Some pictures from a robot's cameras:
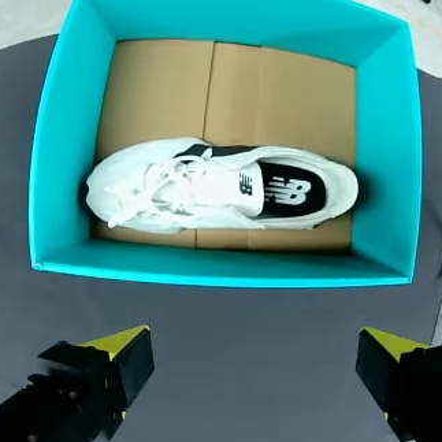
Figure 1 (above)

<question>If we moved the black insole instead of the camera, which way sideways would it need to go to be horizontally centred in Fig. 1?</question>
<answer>Left.</answer>
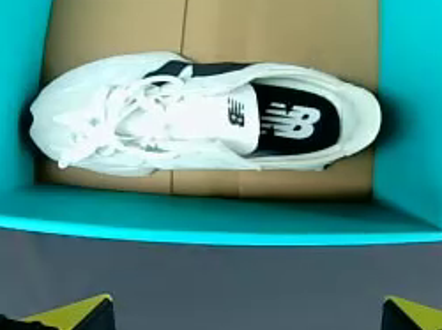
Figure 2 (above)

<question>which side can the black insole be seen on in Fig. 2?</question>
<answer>Right.</answer>
